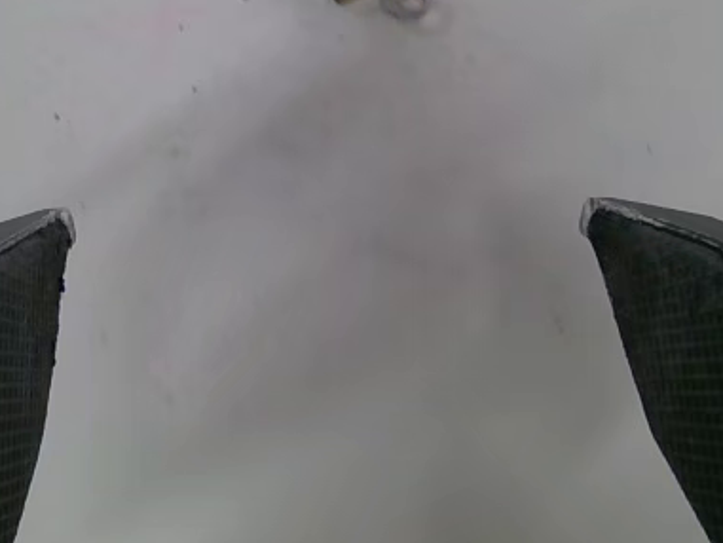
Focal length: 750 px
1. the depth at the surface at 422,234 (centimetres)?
About 15.4 centimetres.
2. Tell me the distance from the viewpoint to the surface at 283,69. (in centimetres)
About 17.2 centimetres.
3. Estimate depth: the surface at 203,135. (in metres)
About 0.166 metres.
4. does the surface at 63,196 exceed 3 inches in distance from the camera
Yes.
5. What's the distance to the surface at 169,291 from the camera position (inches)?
About 5.9 inches.
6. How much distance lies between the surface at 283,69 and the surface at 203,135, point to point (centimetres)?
About 2.5 centimetres.
